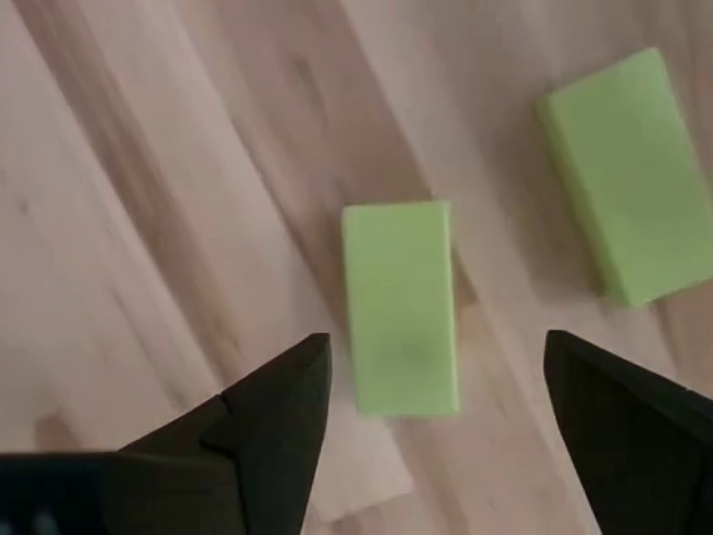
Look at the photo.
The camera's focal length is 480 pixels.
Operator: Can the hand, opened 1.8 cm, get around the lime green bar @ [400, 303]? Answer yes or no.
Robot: No
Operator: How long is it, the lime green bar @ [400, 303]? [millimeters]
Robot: Approx. 62 mm
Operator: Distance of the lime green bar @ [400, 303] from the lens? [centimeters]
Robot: Approx. 13.9 cm
